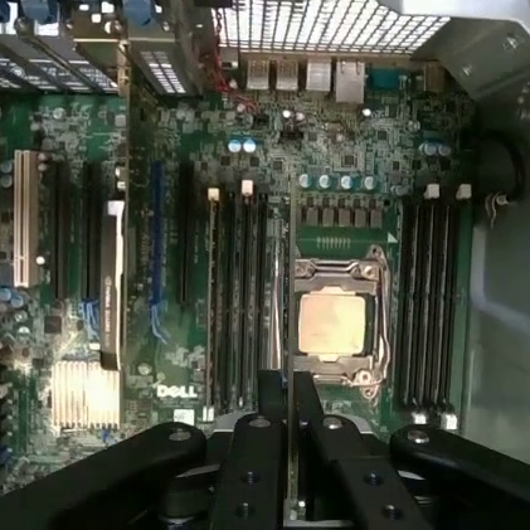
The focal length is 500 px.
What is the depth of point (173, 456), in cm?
9.3
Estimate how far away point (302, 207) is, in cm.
32.1
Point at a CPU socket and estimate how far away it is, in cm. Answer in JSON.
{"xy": [341, 293], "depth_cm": 32.0}
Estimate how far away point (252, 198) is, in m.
0.315
